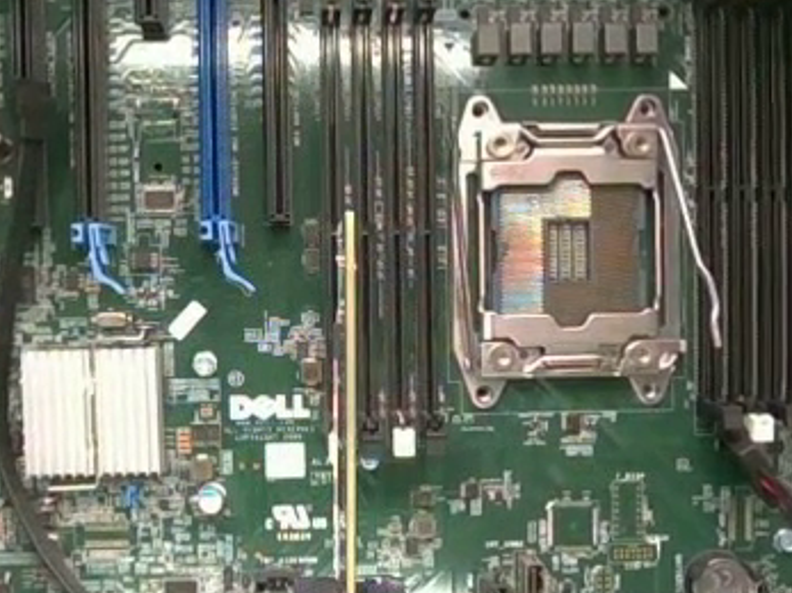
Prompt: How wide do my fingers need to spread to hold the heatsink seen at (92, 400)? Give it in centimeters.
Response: approx. 4.5 cm

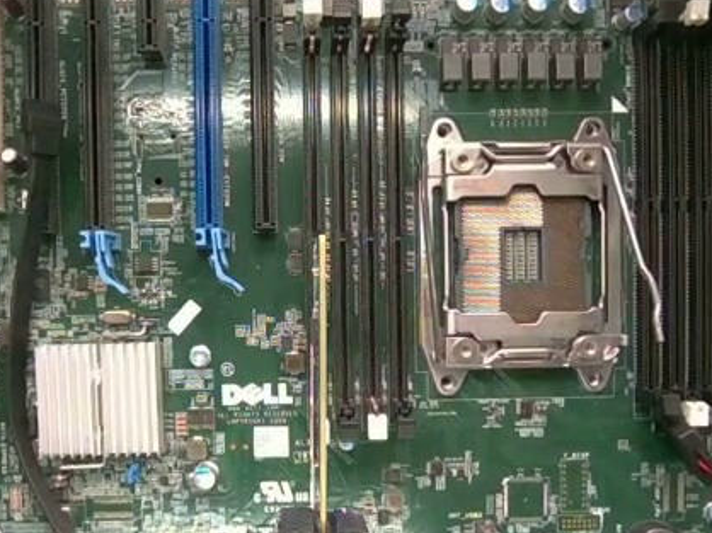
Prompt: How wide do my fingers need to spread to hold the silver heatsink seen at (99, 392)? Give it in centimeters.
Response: approx. 4.5 cm

